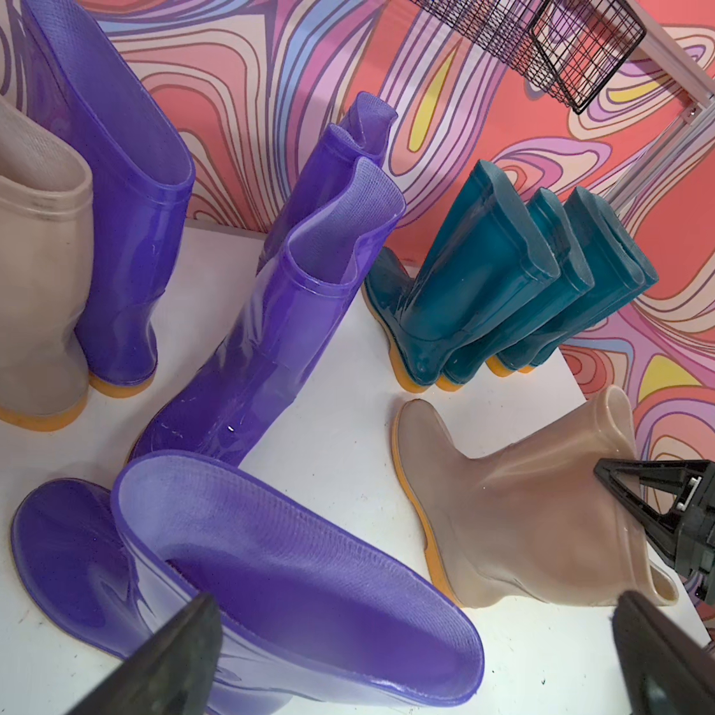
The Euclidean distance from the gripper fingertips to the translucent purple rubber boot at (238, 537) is 155 mm.
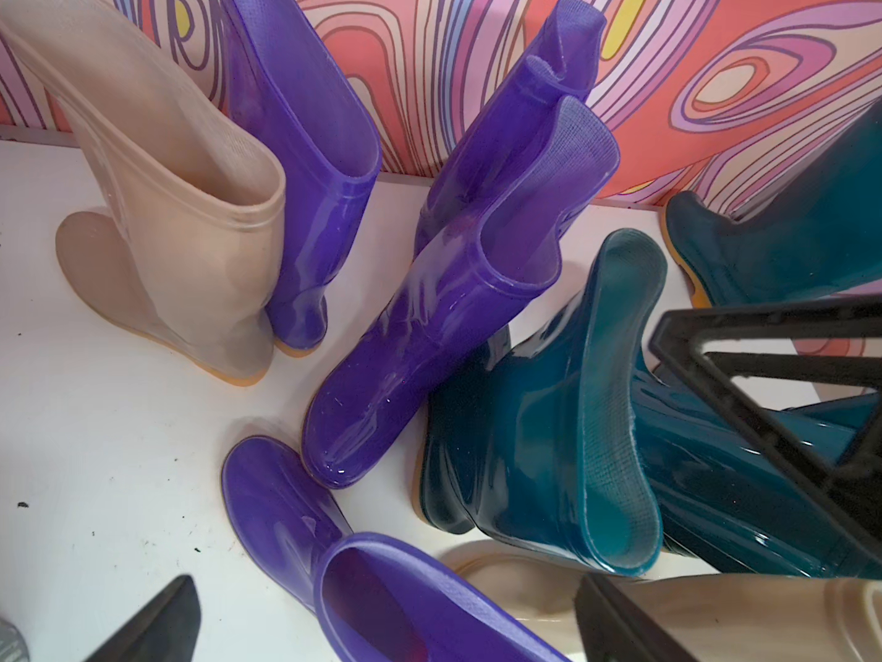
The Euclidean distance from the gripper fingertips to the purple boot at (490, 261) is 186 mm.
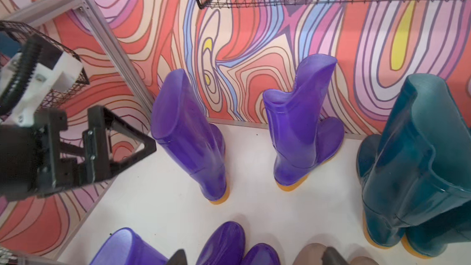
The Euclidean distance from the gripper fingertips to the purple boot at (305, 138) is 300 mm.
